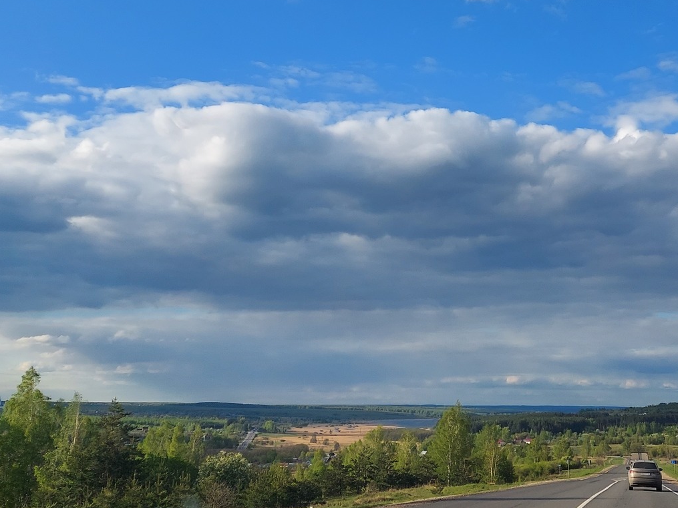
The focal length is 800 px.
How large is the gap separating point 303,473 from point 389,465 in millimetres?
7756

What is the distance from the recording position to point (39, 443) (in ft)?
222

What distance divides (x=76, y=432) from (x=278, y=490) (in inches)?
1204

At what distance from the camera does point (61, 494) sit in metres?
47.2

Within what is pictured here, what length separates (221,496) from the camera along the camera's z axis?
33.9 metres

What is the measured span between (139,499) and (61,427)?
40.8 meters

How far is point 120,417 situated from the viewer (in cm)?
7253

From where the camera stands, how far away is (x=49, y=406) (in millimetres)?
73647

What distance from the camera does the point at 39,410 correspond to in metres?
69.4

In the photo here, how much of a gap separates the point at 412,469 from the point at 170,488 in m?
28.3

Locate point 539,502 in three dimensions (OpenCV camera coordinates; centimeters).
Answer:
(768, 942, 3020)

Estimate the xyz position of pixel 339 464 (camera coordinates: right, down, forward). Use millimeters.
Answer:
(480, 19883, 78740)

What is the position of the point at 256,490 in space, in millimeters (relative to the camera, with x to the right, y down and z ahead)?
(-4516, 13848, 49810)

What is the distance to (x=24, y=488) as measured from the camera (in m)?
65.1

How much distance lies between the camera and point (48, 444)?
6974cm

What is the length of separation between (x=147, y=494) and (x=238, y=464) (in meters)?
38.6

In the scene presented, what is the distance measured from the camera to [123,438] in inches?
2674
